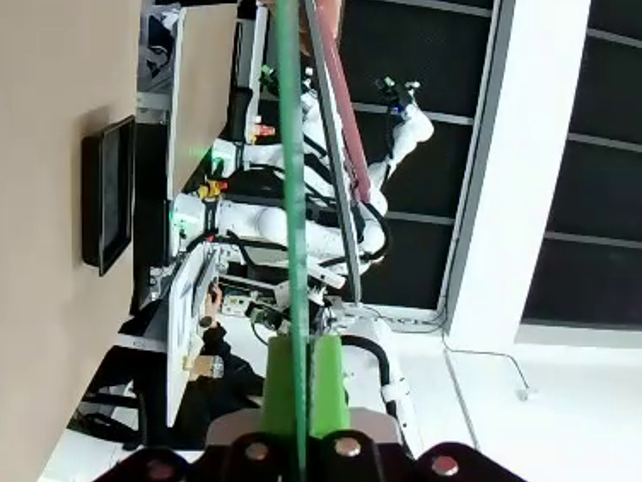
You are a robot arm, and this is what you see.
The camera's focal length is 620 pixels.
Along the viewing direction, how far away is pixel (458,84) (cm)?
Close to 469.8 centimeters.
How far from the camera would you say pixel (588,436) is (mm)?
Looks like 4230 millimeters.
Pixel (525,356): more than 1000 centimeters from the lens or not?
no
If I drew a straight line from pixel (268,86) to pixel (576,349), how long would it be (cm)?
The distance is about 361.7 centimeters.
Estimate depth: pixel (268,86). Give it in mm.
4417 millimeters or so.
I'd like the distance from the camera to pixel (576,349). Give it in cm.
Close to 536.3 centimeters.
